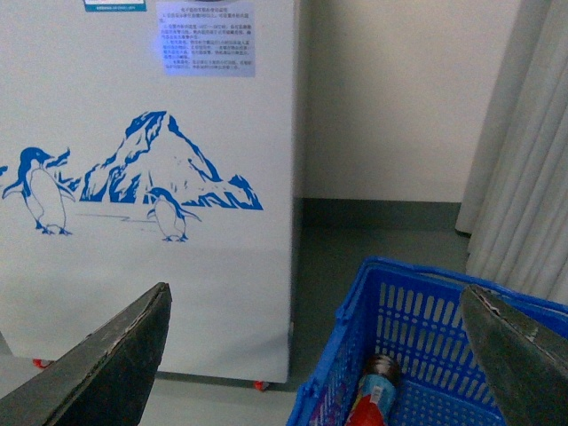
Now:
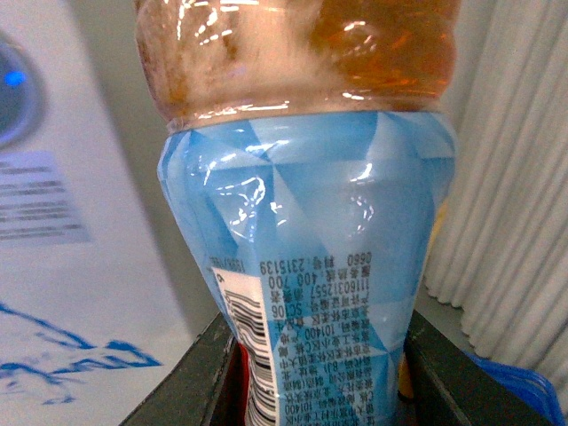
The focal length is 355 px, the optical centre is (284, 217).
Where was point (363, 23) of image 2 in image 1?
out of view
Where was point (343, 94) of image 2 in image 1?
out of view
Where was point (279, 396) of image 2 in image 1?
out of view
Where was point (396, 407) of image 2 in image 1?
on the gripper
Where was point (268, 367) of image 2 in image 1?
out of view
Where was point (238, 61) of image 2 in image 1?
out of view
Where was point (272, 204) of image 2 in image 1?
out of view
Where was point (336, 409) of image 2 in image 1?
out of view
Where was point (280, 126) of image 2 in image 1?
out of view
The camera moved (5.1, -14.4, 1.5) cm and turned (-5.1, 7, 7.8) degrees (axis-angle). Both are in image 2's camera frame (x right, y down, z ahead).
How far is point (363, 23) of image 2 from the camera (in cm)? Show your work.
Same point in image 1: out of view, so can't triangulate
Depth by eye ≈ 6.0 cm
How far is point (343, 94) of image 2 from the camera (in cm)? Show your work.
Same point in image 1: out of view, so can't triangulate
Depth by eye ≈ 6.2 cm
